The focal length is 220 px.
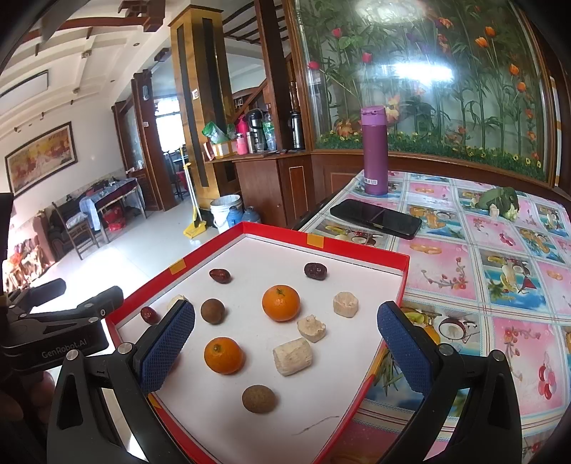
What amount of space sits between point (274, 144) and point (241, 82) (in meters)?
3.946

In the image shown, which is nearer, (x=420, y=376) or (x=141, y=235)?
(x=420, y=376)

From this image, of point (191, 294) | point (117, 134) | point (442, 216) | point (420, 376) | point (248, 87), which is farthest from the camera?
point (248, 87)

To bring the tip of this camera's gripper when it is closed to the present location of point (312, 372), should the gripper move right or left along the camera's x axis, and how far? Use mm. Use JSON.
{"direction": "right", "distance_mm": 21}

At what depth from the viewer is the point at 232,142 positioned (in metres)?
1.794

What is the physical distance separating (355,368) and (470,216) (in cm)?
43.1

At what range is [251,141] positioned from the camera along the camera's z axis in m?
1.684

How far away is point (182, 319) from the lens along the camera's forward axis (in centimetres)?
8.8

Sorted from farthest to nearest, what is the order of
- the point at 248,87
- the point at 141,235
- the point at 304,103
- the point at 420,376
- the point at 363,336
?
the point at 248,87, the point at 141,235, the point at 304,103, the point at 363,336, the point at 420,376

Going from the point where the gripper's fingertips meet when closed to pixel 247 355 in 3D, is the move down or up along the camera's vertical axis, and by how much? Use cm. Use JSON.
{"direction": "down", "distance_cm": 6.5}

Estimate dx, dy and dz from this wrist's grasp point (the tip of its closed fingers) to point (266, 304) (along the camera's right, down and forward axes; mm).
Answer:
(-17, 24, 65)

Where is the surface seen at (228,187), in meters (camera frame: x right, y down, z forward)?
(-0.559, -0.518, 2.135)

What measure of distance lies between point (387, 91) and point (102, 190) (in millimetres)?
3997

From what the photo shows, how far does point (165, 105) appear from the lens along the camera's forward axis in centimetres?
327.9

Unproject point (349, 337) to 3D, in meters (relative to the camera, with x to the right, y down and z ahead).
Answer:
(0.058, 0.087, 0.173)

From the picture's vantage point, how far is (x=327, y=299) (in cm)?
21.8

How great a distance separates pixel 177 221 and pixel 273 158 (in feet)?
6.259

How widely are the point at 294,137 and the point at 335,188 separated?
0.516 metres

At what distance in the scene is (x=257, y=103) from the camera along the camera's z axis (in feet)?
5.835

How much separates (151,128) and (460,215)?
3.890 m

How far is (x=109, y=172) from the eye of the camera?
3.437 metres

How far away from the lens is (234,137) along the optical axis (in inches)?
73.59

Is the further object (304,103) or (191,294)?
(304,103)

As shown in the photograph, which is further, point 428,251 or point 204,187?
point 204,187

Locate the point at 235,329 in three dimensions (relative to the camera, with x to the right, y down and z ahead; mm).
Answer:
(-47, 88, 195)

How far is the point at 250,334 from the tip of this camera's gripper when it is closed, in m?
0.086

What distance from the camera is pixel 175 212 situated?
3099 mm
